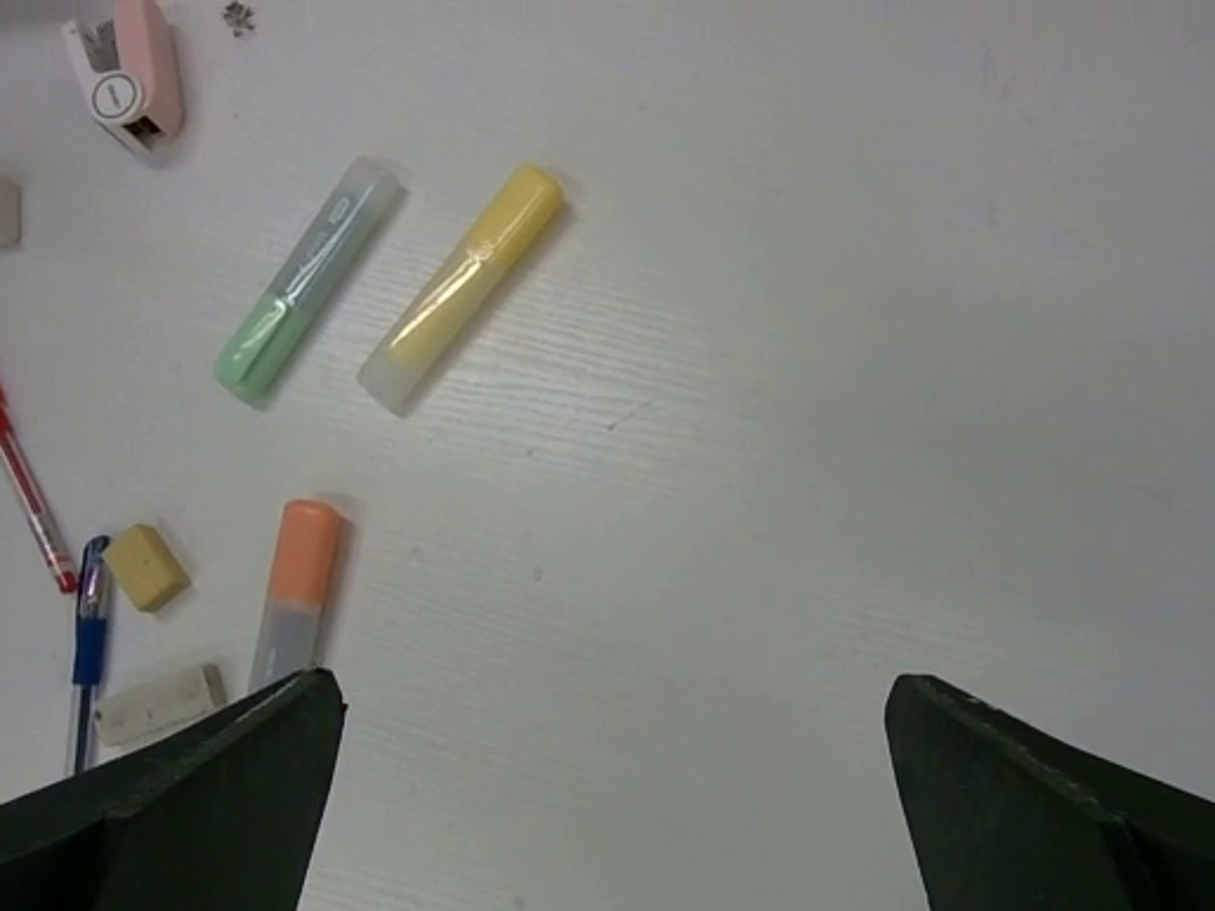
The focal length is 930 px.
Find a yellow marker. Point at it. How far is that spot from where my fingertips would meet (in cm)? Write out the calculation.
Where the fingertips would meet: at (607, 693), depth ≈ 14.9 cm
Yellow marker: at (529, 201), depth ≈ 38.2 cm
Forward = object depth - fingertip depth = 38.2 - 14.9 = 23.3 cm
Right of the fingertips ≈ -3.2 cm
Down from the fingertips ≈ -16.9 cm
Distance = sqrt(forward^2 + right^2 + down^2) = sqrt(23.3^2 + (-3.2)^2 + (-16.9)^2) = 29.0 cm
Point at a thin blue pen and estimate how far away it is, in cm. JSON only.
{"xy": [93, 595], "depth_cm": 40.2}
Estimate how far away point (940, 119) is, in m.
0.379
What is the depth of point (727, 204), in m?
0.387
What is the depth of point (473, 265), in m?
0.384
